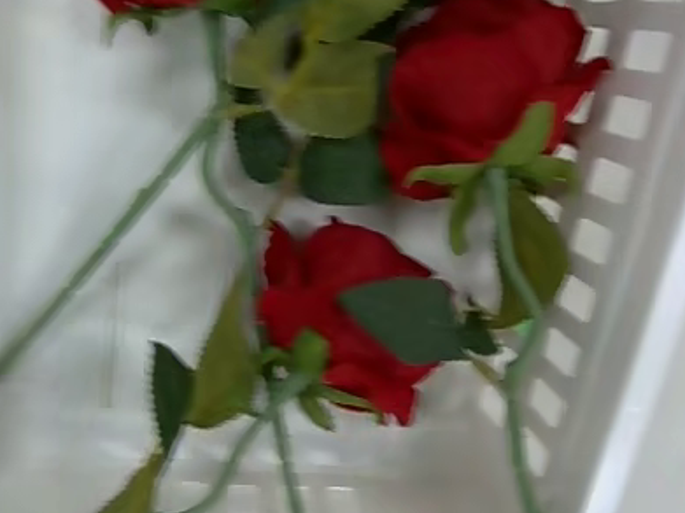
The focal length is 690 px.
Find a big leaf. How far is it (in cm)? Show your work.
Position in the image: (226, 373)
Opposite edges: (203, 346), (253, 355)
Size in the image = √((253 − 203)² + (355 − 346)²) = 51 px
True size ≈ 2.0 cm
Distance from the camera = focal length × true size ÷ size in the image = 690 × 2.0 ÷ 51 = 27.1 cm
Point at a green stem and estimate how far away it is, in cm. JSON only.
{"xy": [498, 186], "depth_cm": 24.8}
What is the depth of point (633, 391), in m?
0.259
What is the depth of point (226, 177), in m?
0.299
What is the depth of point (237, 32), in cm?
27.4
